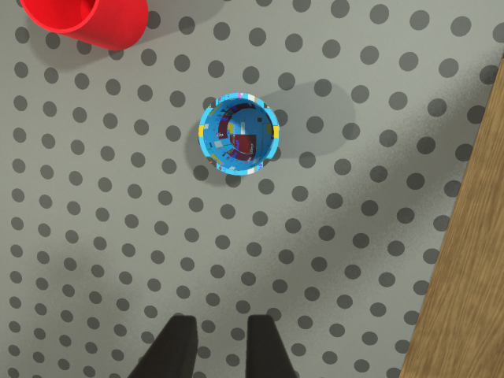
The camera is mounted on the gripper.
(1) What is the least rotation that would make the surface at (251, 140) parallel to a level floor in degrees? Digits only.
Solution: 0
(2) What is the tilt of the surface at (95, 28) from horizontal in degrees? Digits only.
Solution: 90
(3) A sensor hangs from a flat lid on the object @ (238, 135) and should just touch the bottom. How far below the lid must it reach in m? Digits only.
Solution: 0.068
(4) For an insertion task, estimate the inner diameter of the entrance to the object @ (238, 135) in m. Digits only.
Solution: 0.069
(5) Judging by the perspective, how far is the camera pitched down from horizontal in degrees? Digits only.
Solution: 75
